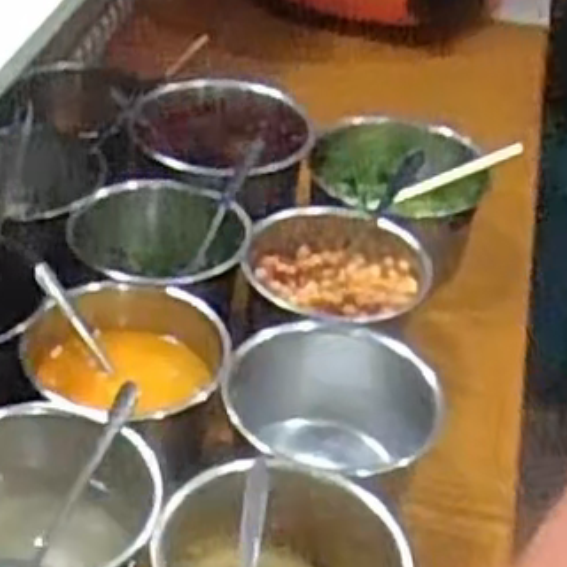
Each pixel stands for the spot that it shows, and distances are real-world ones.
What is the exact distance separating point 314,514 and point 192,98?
405 mm

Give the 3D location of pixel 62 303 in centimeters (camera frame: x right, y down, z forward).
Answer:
(-14.6, 1.4, 76.4)

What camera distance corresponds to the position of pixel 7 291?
2.693 feet

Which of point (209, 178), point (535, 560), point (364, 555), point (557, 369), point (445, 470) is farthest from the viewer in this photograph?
point (557, 369)

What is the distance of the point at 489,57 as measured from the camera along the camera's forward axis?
1.249 meters

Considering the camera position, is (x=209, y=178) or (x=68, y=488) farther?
(x=209, y=178)

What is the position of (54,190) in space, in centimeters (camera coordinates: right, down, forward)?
(-18.4, -7.5, 92.6)

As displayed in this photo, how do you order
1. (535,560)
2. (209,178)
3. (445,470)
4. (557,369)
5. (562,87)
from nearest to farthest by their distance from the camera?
(535,560)
(445,470)
(209,178)
(562,87)
(557,369)

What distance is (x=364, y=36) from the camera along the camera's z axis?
126.0 centimetres

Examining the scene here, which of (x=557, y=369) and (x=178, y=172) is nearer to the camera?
(x=178, y=172)

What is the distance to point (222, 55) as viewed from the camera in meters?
1.198

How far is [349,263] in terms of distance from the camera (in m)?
0.871

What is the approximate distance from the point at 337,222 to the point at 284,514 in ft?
0.834

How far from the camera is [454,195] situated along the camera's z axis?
947 millimetres

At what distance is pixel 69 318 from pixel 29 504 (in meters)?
0.129

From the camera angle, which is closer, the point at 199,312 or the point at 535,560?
the point at 535,560

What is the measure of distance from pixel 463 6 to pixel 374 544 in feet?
2.589

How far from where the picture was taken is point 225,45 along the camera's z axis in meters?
1.207

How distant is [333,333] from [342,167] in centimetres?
30.0

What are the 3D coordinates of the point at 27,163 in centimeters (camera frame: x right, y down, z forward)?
(-20.3, -9.5, 91.0)

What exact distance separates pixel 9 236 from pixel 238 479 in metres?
0.277

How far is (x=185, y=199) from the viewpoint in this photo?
2.899ft

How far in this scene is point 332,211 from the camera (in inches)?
34.72
